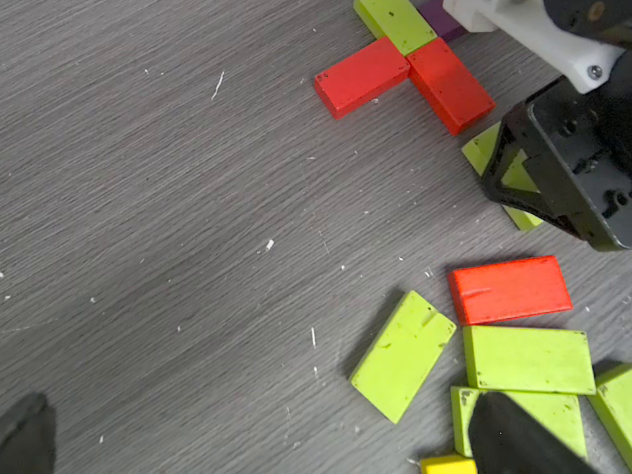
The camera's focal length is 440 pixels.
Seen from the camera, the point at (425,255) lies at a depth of 287mm.
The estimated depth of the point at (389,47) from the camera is 300mm.
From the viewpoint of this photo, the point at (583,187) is 190mm away.
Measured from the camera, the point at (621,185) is 194mm away.
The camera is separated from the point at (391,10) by 306mm.
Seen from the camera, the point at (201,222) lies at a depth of 282mm.
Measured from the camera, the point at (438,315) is 266mm away.
